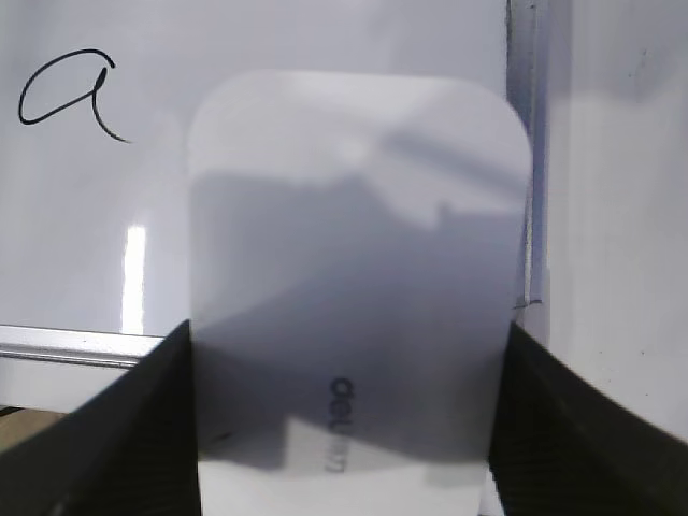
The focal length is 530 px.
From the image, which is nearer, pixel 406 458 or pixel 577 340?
pixel 406 458

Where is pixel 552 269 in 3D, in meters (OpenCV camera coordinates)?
(0.098, 0.015, 0.252)

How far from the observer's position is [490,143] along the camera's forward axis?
0.311 feet

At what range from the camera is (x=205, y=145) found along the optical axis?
95mm

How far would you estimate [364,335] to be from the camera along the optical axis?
102 millimetres

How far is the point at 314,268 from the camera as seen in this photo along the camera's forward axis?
99 mm

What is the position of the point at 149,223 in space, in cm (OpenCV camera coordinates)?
(-10.8, -0.8, 29.1)

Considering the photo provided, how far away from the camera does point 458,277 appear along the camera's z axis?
0.099 meters

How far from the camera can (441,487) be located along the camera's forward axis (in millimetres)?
111

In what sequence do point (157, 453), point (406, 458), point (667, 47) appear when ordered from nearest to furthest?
point (157, 453) < point (406, 458) < point (667, 47)

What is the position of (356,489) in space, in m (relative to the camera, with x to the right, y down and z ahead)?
(0.002, 0.053, 0.111)

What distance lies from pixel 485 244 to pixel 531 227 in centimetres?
16.3

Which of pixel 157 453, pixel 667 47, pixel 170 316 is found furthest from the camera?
pixel 170 316

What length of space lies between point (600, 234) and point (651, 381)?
70mm

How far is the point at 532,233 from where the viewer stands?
0.251 m

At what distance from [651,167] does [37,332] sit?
0.332 meters

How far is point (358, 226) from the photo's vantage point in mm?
97

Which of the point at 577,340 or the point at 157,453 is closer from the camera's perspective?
the point at 157,453

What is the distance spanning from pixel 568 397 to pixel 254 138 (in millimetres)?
68

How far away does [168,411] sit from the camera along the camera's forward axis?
3.63 inches

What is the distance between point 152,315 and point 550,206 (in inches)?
8.45

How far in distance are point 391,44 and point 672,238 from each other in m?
0.161

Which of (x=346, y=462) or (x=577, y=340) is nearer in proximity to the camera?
(x=346, y=462)
